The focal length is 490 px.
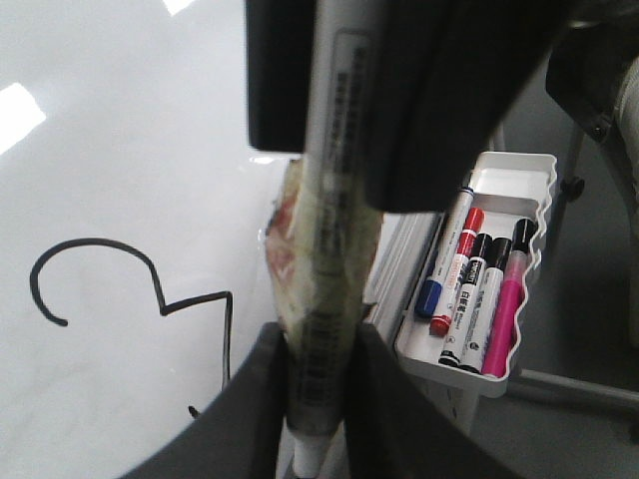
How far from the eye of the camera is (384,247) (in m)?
0.268

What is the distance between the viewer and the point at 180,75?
25.2 centimetres

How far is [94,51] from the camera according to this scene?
0.768 feet

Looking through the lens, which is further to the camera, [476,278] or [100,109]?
[476,278]

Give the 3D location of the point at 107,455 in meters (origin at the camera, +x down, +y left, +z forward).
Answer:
(0.078, 0.070, 0.164)

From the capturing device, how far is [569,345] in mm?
1074

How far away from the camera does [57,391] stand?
0.543 feet

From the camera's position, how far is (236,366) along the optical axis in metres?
0.197

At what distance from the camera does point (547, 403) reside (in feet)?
3.410

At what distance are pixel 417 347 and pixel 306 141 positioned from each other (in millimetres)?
350

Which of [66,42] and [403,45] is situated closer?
[403,45]

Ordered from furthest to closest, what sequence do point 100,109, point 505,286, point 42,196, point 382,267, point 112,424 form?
point 505,286 → point 382,267 → point 100,109 → point 42,196 → point 112,424

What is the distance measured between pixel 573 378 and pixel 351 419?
109.0 centimetres

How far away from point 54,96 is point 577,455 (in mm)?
1093

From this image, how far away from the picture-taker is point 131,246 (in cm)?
19.7

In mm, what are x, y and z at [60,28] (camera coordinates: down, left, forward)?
(-89, 121, 231)

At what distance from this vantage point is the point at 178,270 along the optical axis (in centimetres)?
20.3

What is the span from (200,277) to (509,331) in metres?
0.275

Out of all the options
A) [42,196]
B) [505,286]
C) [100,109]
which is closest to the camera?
[42,196]

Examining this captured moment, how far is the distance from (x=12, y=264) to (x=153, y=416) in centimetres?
7.3

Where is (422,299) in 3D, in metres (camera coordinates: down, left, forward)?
(0.069, -0.088, 0.423)

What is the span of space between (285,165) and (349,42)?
18.8cm

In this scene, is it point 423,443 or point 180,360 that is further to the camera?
point 180,360
